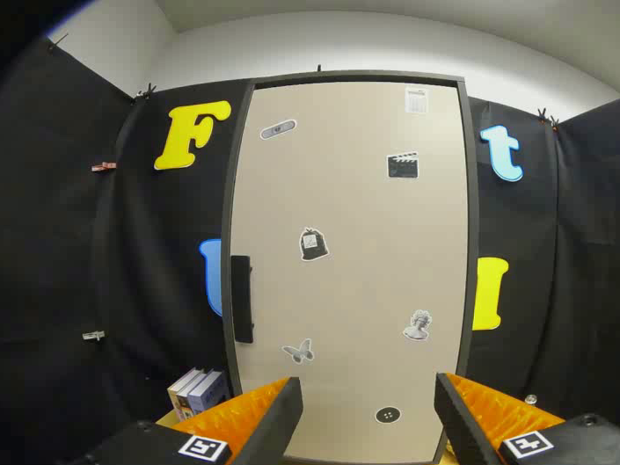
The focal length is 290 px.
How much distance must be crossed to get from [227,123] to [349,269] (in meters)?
0.840

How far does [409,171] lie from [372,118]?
9.8 centimetres

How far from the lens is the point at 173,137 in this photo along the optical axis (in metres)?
0.928

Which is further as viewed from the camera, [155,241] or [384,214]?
[155,241]

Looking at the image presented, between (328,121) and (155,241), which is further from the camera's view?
(155,241)

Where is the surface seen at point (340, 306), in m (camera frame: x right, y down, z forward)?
(0.034, 0.098, 0.322)

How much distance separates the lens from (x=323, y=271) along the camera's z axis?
33.2cm

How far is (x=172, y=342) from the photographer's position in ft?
2.870

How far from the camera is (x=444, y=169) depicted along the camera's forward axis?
0.319 metres

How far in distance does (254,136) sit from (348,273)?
246 millimetres

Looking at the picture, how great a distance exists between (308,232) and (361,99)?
0.715 ft

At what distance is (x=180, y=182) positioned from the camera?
91.5cm

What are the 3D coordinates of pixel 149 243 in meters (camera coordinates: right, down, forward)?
(-0.569, 0.027, 0.901)

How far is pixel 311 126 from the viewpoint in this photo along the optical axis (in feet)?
1.179

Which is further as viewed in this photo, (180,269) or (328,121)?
(180,269)

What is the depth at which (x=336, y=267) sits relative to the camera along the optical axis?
0.329m

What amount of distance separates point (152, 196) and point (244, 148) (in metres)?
0.722

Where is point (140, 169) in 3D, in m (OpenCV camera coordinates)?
(-0.652, -0.281, 0.932)

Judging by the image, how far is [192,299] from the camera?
88.3cm

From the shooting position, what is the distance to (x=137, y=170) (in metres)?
0.932

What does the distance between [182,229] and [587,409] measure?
5.206 ft
